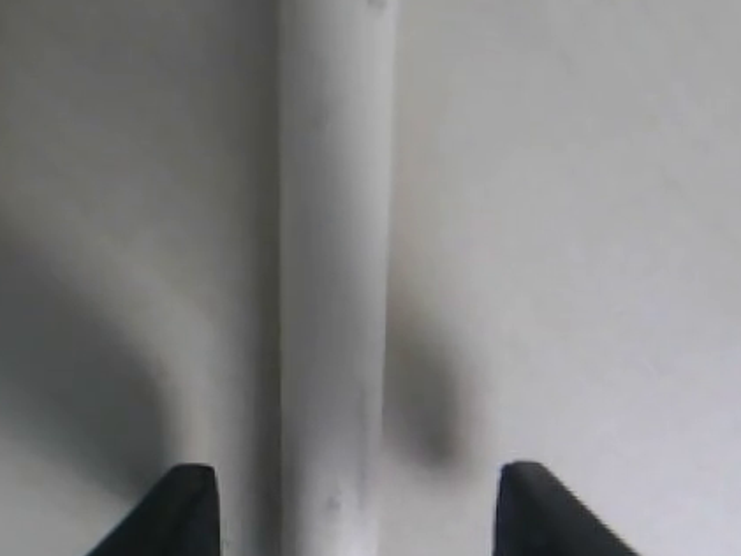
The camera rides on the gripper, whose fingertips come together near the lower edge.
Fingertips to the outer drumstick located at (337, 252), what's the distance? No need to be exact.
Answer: About 4 centimeters.
